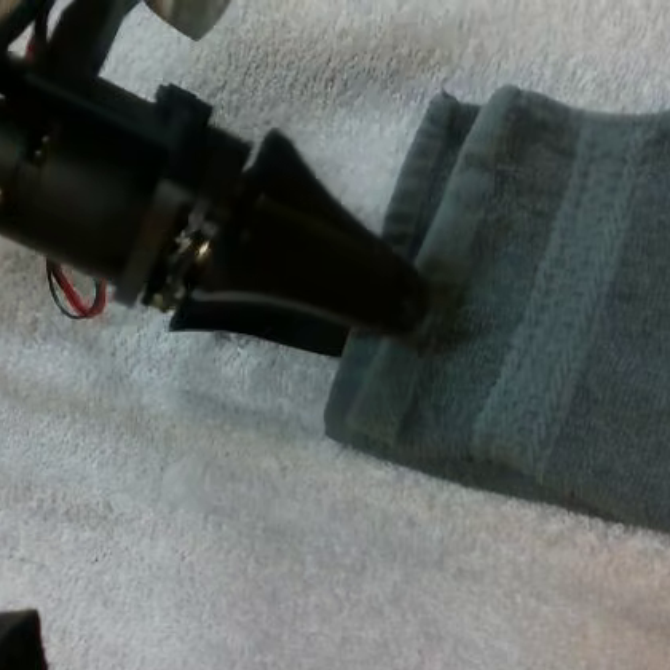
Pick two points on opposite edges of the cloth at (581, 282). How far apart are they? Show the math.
True size ≈ 14.3 cm
Endpoints: (525, 497), (625, 116)
Size in pixels = √((625 - 525)² + (497 - 116)²) = 394 px
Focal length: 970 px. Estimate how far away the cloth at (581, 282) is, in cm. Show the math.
Distance from the camera = focal length · true size / size in pixels = 970 · 14.3 / 394 = 35.2 cm
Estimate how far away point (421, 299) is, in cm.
33.6
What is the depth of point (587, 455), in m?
0.33
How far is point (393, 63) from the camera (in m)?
0.40
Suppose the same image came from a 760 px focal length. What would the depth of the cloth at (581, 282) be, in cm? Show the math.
Distance from the camera = focal length · true size / size in pixels = 760 · 14.3 / 394 = 27.6 cm
